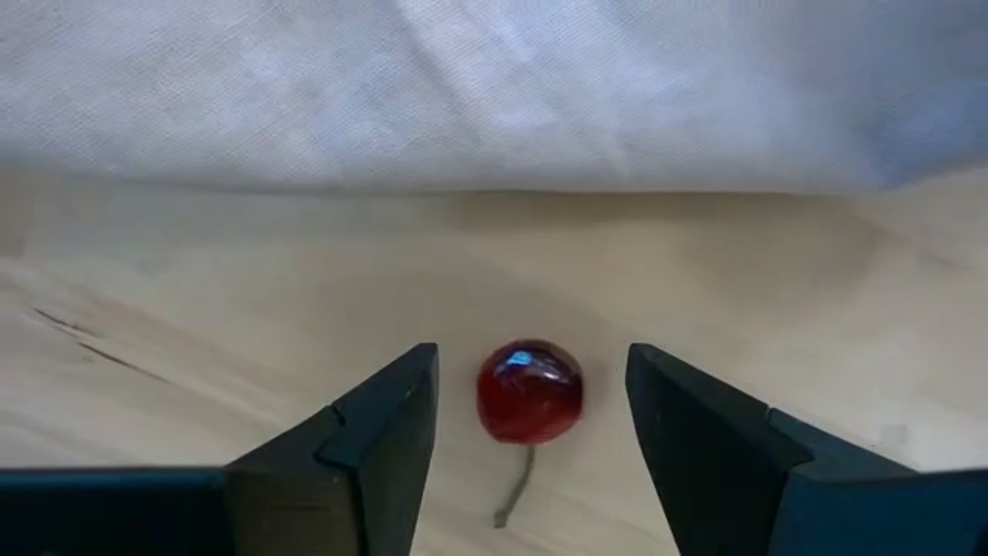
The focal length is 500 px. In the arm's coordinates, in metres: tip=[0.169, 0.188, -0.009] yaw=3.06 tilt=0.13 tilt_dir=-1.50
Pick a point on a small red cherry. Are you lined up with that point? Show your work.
Small red cherry: pixel (528, 391)
Where the gripper would land: (544, 370)
Gap right in the picture ≈ -0.004 m
Gap up in the picture ≈ -0.002 m
Picture right, in the arm's axes = (cos(yaw), sin(yaw)) = (cos(3.06), sin(3.06)) = (-0.997, 0.082)
Picture up, in the arm's axes = (-sin(yaw), cos(yaw)) = (-0.082, -0.997)
Move = gap right * picture right + gap up * picture up = -0.004 * (-0.997, 0.082) + (-0.002) * (-0.082, -0.997) = (0.004, 0.002) m
Target = tip + move = (0.169, 0.188) + (0.004, 0.002) = (0.173, 0.190) m
Length of the move = sqrt(0.004^2 + 0.002^2) = 0.004 m
Lined up (within 0.02 m)? 0.004 < 0.02, so yes
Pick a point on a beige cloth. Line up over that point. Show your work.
Beige cloth: pixel (494, 84)
Where the gripper would land: (544, 370)
Gap right in the picture ≈ -0.011 m
Gap up in the picture ≈ 0.058 m
Picture right, in the arm's axes = (cos(yaw), sin(yaw)) = (cos(3.06), sin(3.06)) = (-0.997, 0.082)
Picture up, in the arm's axes = (-sin(yaw), cos(yaw)) = (-0.082, -0.997)
Move = gap right * picture right + gap up * picture up = -0.011 * (-0.997, 0.082) + 0.058 * (-0.082, -0.997) = (0.006, -0.059) m
Target = tip + move = (0.169, 0.188) + (0.006, -0.059) = (0.175, 0.129) m
Length of the move = sqrt(0.006^2 + (-0.059)^2) = 0.059 m
Lined up to begin with (within 0.02 m)? 0.059 >= 0.02, so no
